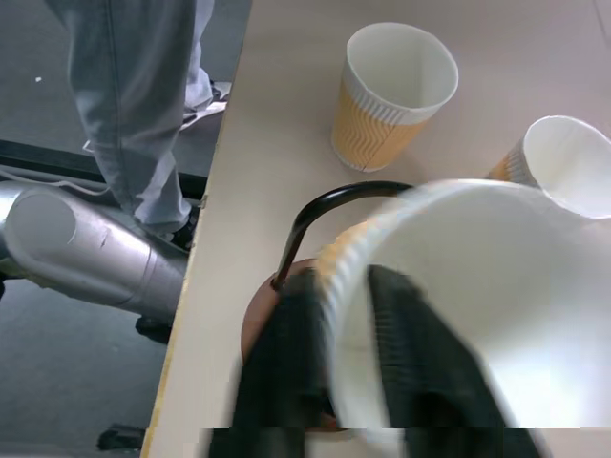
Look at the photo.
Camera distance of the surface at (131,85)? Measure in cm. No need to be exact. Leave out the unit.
57
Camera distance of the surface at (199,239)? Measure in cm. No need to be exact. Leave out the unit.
26
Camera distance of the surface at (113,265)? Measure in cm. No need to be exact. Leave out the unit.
38
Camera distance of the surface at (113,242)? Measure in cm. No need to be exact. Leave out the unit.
38
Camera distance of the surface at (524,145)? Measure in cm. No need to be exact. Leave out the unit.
24
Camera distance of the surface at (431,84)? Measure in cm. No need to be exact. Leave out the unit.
26
